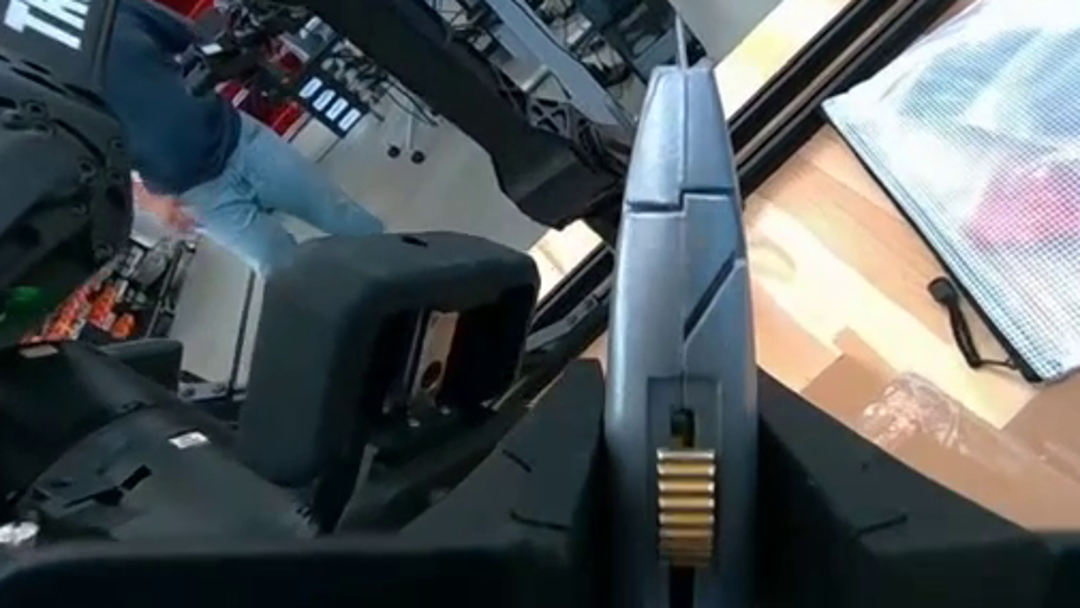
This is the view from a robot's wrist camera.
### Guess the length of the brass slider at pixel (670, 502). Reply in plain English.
Around 0.5 inches, longest side.

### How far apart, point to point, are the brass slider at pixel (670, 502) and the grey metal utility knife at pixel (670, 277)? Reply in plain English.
roughly 1.0 inches

